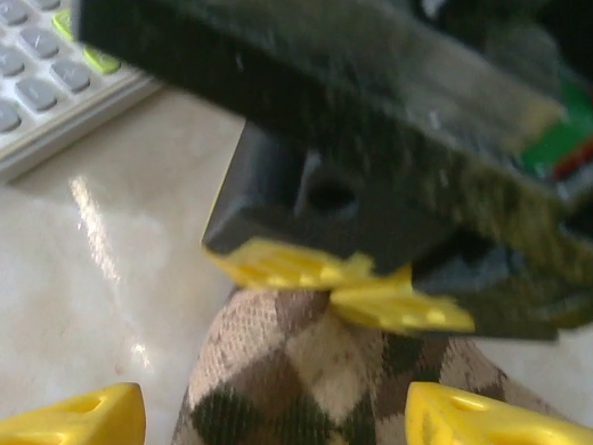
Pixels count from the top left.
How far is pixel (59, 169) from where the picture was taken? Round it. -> around 13 centimeters
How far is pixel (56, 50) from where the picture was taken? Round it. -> around 13 centimeters
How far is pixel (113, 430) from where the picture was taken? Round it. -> around 7 centimeters
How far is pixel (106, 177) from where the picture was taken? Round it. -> around 14 centimeters
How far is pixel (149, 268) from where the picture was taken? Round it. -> around 13 centimeters
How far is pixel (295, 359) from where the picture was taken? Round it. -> around 10 centimeters
